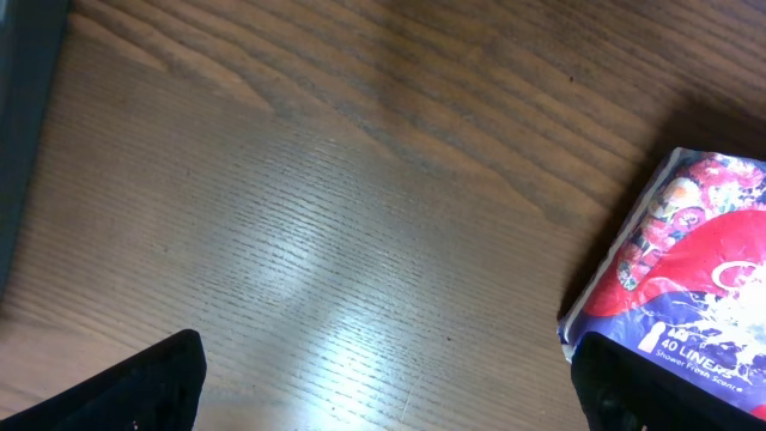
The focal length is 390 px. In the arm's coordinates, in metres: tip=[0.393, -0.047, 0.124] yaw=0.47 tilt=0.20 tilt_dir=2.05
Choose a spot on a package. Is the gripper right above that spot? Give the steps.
Package: at (672, 299)
Where the gripper would land: (383, 217)
Error right in the image ≈ 0.130 m
Error up in the image ≈ -0.022 m
Image right, in the arm's axes = (cos(yaw), sin(yaw)) = (cos(0.47), sin(0.47)) = (0.892, 0.453)
Image up, in the arm's axes = (-sin(yaw), cos(yaw)) = (-0.453, 0.892)
Move = error right · image right + error up · image up = 0.130 · (0.892, 0.453) + (-0.022) · (-0.453, 0.892) = (0.126, 0.039) m
New position = tip + move = (0.393, -0.047) + (0.126, 0.039) = (0.519, -0.008) m
Distance to move = √(0.126² + 0.039²) = 0.132 m
Lined up (within 0.02 m)? 0.132 ≥ 0.02, so no
